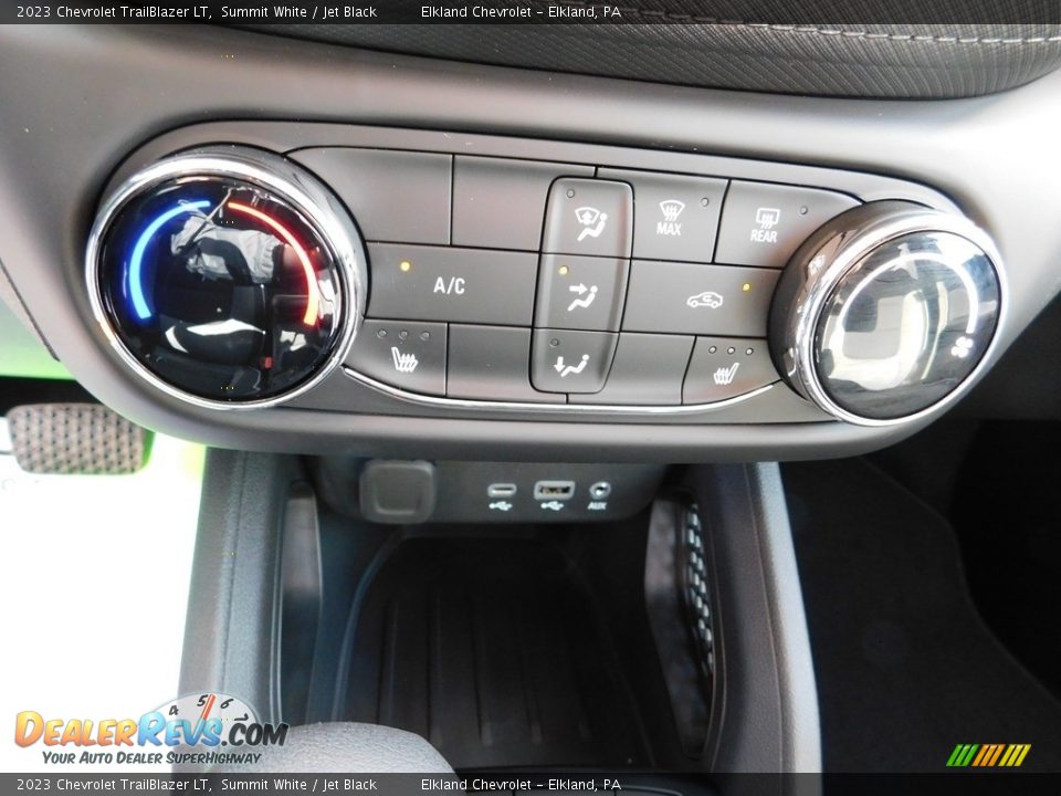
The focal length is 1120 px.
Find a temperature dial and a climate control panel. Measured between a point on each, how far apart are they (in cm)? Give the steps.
Temperature dial: pixel (227, 278), depth ≈ 24.9 cm
Climate control panel: pixel (537, 287), depth ≈ 26.9 cm
Gap in the image plane ≈ 6.9 cm
Depth gap = 26.9 - 24.9 = 2.0 cm
Straight-line distance = √(gap in the image plane² + depth gap²) = √(6.9² + 2.0²) = 7.2 cm
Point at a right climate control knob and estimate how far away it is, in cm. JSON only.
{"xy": [886, 312], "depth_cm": 26.7}
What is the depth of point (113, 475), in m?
0.366
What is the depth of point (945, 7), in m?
0.240
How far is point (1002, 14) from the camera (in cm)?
24.3
